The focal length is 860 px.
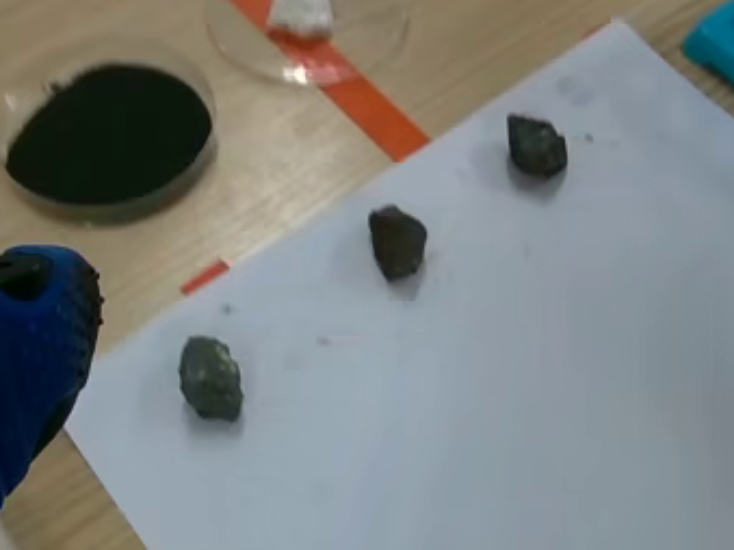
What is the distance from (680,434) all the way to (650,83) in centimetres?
16.5

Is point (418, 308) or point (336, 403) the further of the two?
point (418, 308)

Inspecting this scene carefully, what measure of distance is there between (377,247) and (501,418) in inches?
2.99

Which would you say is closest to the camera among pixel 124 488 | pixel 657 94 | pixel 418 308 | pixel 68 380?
pixel 68 380

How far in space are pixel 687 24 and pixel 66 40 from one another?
285 mm

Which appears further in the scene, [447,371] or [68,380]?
[447,371]

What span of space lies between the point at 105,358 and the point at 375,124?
147mm

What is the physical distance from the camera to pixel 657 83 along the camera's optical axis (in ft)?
1.25

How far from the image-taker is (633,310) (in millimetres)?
321

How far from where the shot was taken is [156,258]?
1.047 ft

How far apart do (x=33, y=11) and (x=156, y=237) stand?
0.14 m

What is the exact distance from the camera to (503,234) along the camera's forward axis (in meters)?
0.34

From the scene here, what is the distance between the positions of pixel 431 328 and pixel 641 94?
0.15m

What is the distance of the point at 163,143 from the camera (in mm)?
340

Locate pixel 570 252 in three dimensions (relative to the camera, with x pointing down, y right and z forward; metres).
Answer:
(-0.009, 0.079, 0.333)

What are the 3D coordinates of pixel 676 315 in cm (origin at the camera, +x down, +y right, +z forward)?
(1.5, 11.6, 32.2)

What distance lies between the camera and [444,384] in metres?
0.30

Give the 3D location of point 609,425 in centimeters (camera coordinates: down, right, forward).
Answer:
(5.2, 8.4, 29.7)

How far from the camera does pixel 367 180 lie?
0.34 m

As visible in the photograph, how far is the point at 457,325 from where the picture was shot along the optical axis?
0.31 meters

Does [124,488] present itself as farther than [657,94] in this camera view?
No

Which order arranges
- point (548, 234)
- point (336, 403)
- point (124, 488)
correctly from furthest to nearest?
1. point (548, 234)
2. point (336, 403)
3. point (124, 488)

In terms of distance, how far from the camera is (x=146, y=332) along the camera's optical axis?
0.992 ft
